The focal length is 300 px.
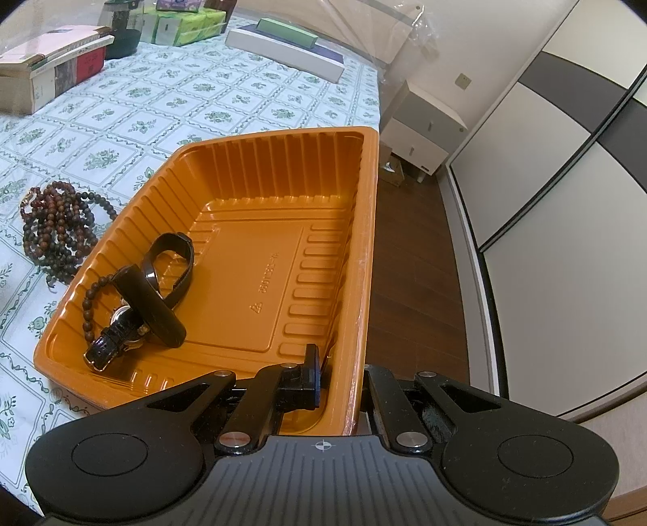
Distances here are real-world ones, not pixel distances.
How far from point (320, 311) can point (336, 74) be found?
30.95 inches

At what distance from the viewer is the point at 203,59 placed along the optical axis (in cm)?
53.5

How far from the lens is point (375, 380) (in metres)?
0.088

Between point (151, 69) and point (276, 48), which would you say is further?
point (276, 48)

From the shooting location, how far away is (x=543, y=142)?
101.0 cm

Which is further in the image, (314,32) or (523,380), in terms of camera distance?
(314,32)

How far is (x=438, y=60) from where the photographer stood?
1.366m

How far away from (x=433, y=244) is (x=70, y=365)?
1.491 m

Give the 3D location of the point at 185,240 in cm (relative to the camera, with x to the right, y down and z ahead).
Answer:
(-11.4, -3.3, 23.2)

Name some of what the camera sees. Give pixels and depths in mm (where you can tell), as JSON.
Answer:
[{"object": "black bangle", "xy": [151, 299]}, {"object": "dark jar", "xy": [121, 32]}, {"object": "nightstand", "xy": [420, 134], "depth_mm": 1485}, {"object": "black strap watch", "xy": [117, 336], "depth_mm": 162}, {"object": "floral tablecloth", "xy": [161, 109], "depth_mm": 379}, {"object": "brown bead bracelet", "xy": [87, 315]}]

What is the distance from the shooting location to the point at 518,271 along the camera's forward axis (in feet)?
3.401

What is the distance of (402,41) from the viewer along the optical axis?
1.269 metres

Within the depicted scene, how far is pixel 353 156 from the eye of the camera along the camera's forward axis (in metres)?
0.257

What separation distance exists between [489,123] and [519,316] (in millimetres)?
1249

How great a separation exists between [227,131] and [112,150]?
0.178 metres

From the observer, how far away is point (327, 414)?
9.7cm

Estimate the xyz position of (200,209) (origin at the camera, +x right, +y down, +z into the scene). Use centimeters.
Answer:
(-12.7, -7.3, 29.3)

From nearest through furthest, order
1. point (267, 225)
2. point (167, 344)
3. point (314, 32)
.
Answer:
point (167, 344), point (267, 225), point (314, 32)
